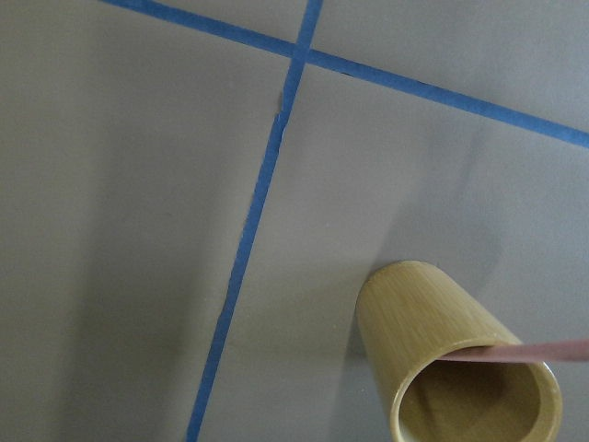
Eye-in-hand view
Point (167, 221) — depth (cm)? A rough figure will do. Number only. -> 32
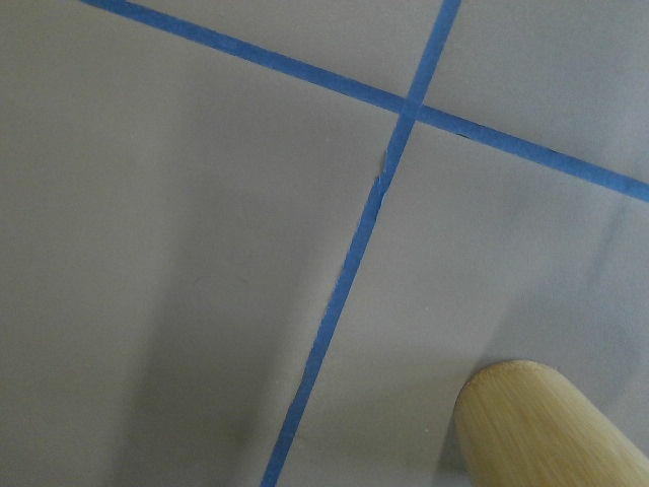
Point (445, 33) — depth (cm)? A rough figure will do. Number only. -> 28
